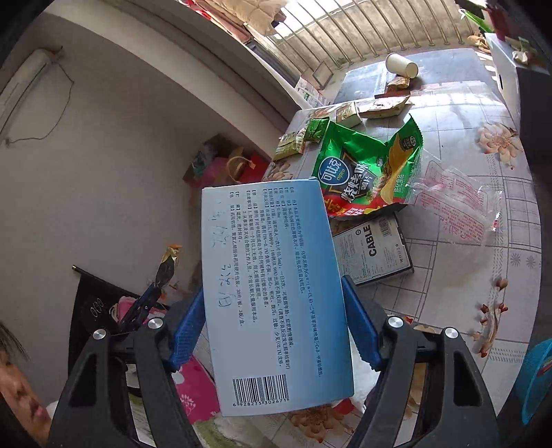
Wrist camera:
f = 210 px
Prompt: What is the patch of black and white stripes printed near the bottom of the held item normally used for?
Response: Scanning to identify the product

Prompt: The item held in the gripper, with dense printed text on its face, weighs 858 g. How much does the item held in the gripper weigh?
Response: The item held in the gripper weighs 858 g.

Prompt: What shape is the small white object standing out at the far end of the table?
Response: Cylindrical

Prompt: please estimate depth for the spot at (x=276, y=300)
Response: The depth is 9.8 cm.

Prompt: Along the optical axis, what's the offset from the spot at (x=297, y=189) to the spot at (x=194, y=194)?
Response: My estimate is 137.1 cm.

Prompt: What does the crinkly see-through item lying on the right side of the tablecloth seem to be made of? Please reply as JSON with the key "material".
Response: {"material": "plastic"}

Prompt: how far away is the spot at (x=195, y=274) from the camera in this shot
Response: That's 168.6 cm.

